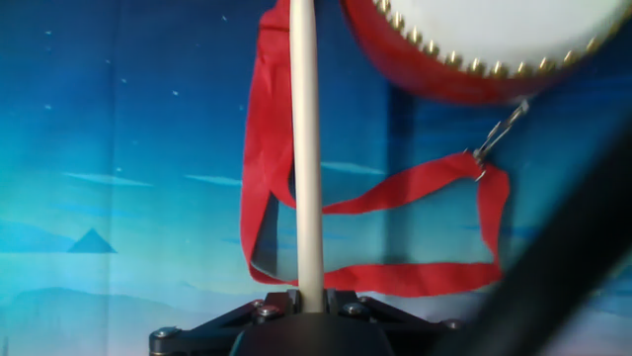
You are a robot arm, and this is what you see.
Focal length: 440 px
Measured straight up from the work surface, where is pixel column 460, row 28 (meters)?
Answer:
Its height is 0.110 m.
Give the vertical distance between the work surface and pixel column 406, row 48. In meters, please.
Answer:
Its height is 0.095 m.
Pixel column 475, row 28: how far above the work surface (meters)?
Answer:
It's 0.110 m up.
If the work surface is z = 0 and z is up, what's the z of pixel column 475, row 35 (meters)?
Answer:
It's 0.110 m up.
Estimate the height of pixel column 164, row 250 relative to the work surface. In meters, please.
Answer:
Its height is 0.000 m.
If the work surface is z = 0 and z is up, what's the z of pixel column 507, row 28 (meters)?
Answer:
It's 0.110 m up.
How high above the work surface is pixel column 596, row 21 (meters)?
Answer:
Its height is 0.108 m.
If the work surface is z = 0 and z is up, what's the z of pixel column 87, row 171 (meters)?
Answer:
Its height is 0.000 m.
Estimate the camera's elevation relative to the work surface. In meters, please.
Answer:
It's 0.341 m up.
